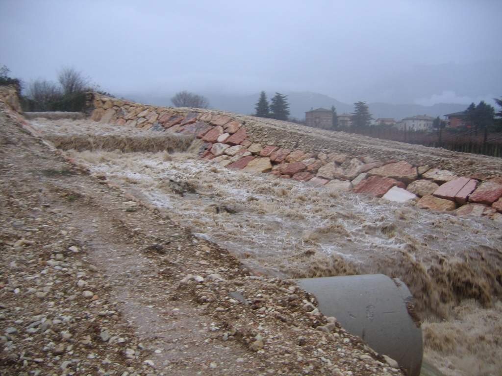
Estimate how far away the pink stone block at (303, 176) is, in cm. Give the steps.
Opposite edges: (292, 176), (314, 176)
True size: about 40.9 cm
Apparent size = 314 - 292 = 22 px
Focal length: about 370 px
Depth = focal length * true size / apparent size = 370 * 40.9 / 22 = 687.9 cm
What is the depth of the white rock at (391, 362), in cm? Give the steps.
Opposite edges: (382, 356), (398, 365)
True size: about 11.5 cm
Apparent size = sqrt((398 - 382)^2 + (365 - 356)^2) = 18 px
Depth = focal length * true size / apparent size = 370 * 11.5 / 18 = 236.4 cm
